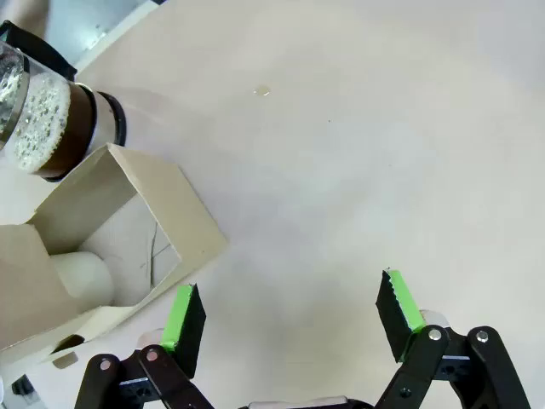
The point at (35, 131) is 4 in above the work surface.
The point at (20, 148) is 4 in above the work surface.
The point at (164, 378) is 6 in above the work surface.
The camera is 9 in above the work surface.
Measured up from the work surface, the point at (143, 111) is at 0 in.
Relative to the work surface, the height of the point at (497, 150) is 0 in.
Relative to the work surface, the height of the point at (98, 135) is 1 in.
